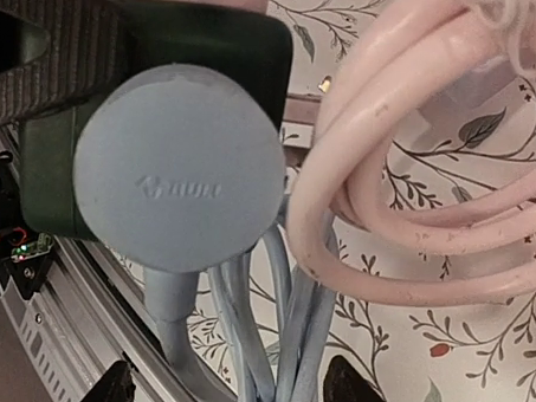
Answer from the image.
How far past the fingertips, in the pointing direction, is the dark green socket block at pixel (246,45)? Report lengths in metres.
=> 0.017 metres.
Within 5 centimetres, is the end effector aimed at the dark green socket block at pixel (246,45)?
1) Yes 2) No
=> 2
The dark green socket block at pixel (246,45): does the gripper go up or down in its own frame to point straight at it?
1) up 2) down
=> 1
